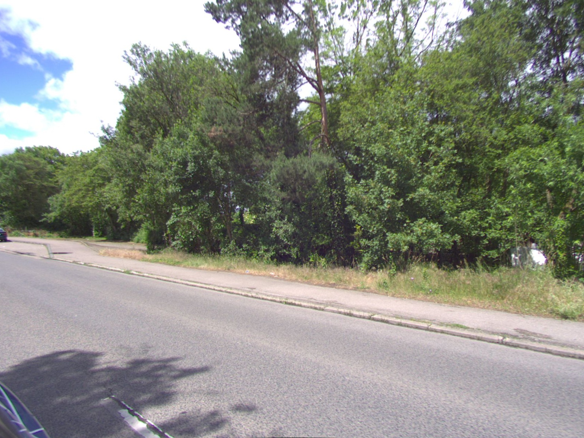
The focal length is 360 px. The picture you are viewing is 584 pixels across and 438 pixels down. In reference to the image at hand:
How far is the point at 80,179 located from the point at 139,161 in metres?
25.3

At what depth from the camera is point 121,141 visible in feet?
71.4

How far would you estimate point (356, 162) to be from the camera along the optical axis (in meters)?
10.6

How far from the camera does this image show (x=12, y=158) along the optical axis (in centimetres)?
5001

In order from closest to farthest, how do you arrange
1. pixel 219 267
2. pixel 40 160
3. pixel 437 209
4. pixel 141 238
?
pixel 437 209, pixel 219 267, pixel 141 238, pixel 40 160

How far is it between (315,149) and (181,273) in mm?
5823

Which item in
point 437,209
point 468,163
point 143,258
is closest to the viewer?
point 437,209

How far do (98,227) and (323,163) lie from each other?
156ft

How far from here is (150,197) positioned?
59.9 ft

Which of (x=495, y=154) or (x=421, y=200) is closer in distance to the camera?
(x=421, y=200)

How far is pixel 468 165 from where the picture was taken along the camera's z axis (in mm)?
13806

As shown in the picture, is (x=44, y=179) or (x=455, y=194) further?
(x=44, y=179)

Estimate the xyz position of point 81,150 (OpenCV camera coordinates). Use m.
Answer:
(-24.07, -7.60, 41.96)

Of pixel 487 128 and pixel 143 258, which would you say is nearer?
pixel 487 128

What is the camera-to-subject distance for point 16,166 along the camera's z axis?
49235 millimetres

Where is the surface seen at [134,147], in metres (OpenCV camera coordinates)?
(-7.92, -3.50, 18.40)

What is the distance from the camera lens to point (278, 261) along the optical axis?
1415cm

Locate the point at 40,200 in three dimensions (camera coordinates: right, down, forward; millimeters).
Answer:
(-36102, -2594, 52727)

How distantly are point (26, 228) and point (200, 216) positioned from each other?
153 ft

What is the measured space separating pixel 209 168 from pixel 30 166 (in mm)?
50707

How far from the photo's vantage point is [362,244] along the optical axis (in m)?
13.4

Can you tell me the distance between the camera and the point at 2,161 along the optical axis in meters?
48.7

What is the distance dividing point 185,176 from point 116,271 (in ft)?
13.4
